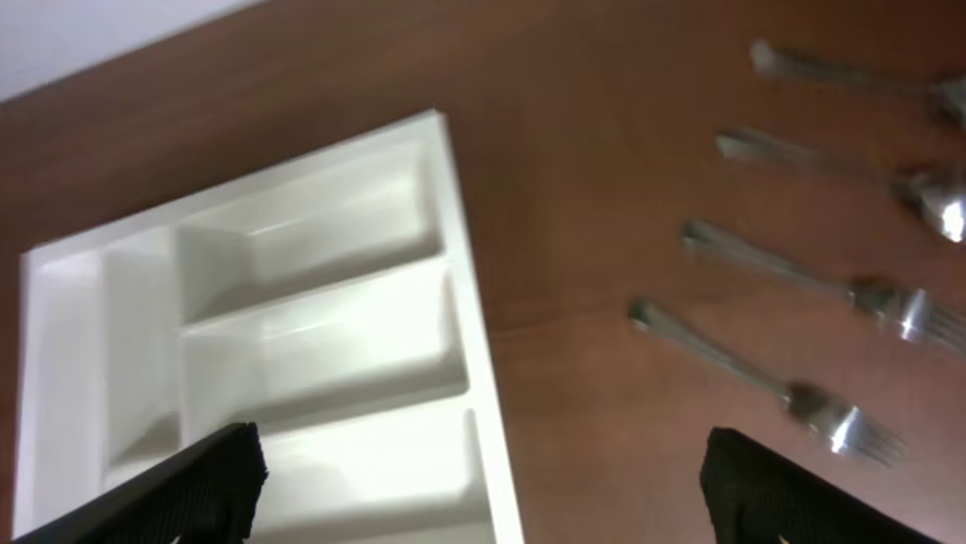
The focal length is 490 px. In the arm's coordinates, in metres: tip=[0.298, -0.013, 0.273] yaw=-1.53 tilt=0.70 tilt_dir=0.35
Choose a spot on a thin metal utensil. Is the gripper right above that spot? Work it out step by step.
Thin metal utensil: pixel (830, 416)
Where the gripper would land: (575, 402)
Error right in the image ≈ 0.164 m
Error up in the image ≈ -0.007 m
Image right, in the arm's axes = (cos(yaw), sin(yaw)) = (cos(-1.53), sin(-1.53)) = (0.041, -0.999)
Image up, in the arm's axes = (-sin(yaw), cos(yaw)) = (0.999, 0.041)
Move = error right * image right + error up * image up = 0.164 * (0.041, -0.999) + (-0.007) * (0.999, 0.041) = (0.000, -0.164) m
Goal = tip + move = (0.298, -0.013) + (0.000, -0.164) = (0.298, -0.177) m
Distance to move = sqrt(0.000^2 + (-0.164)^2) = 0.164 m
Lined up (within 0.02 m)? 0.164 >= 0.02, so no
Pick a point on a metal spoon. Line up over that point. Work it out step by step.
Metal spoon: pixel (927, 188)
Where the gripper would land: (575, 402)
Error right in the image ≈ 0.242 m
Error up in the image ≈ 0.144 m
Image right, in the arm's axes = (cos(yaw), sin(yaw)) = (cos(-1.53), sin(-1.53)) = (0.041, -0.999)
Image up, in the arm's axes = (-sin(yaw), cos(yaw)) = (0.999, 0.041)
Move = error right * image right + error up * image up = 0.242 * (0.041, -0.999) + 0.144 * (0.999, 0.041) = (0.154, -0.236) m
Goal = tip + move = (0.298, -0.013) + (0.154, -0.236) = (0.452, -0.249) m
Distance to move = sqrt(0.154^2 + (-0.236)^2) = 0.282 m
Lined up to begin with (within 0.02 m)? 0.282 >= 0.02, so no
